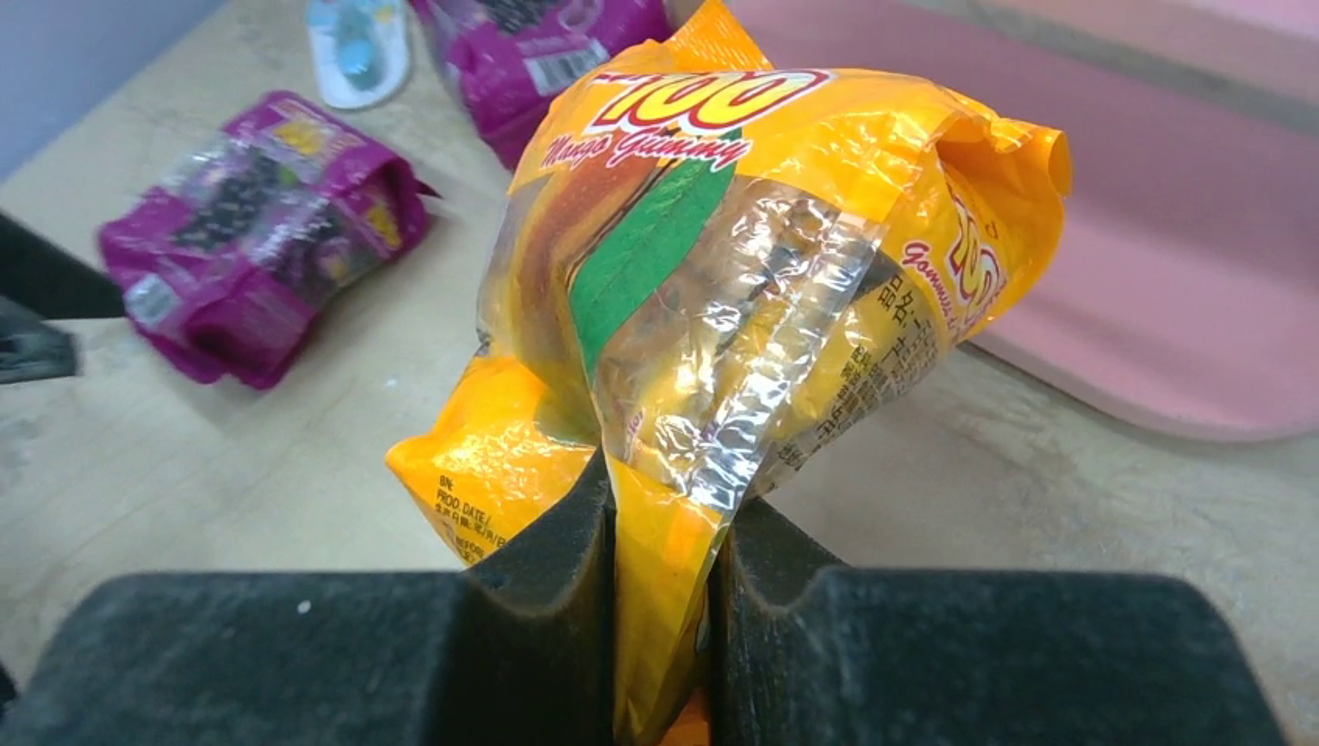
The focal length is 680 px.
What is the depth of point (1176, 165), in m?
0.324
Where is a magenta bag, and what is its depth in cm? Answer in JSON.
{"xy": [286, 209], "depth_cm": 36.2}
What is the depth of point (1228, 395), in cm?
27.6
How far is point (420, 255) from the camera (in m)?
0.415
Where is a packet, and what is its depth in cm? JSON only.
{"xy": [781, 226], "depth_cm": 10.7}
